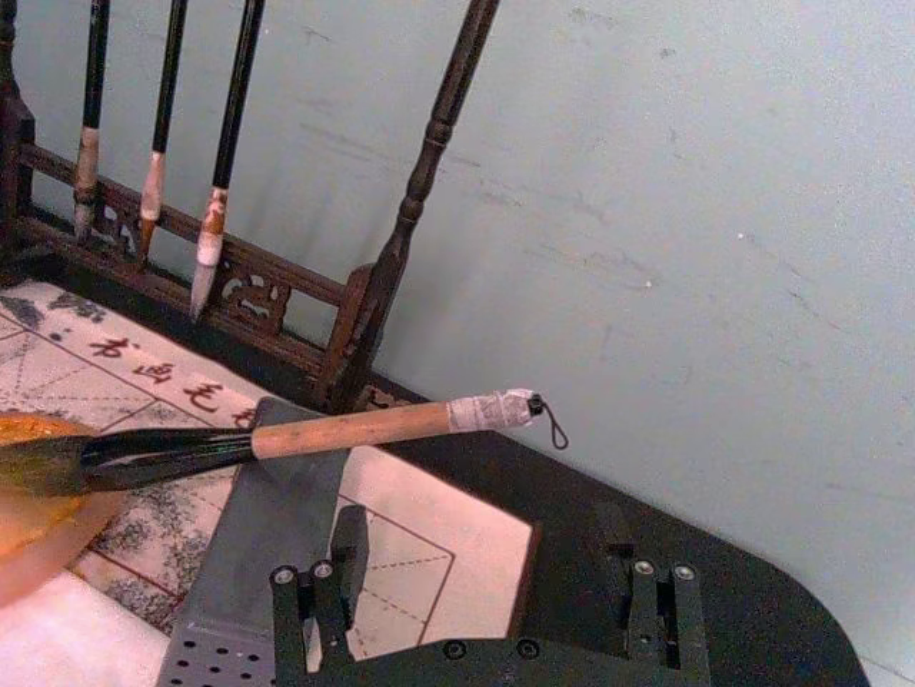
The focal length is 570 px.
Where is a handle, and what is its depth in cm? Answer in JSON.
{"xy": [501, 408], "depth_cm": 21.4}
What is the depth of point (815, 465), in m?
0.395
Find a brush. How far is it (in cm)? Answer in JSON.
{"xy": [55, 465], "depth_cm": 21.2}
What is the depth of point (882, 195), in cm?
32.8
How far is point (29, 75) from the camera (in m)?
0.458
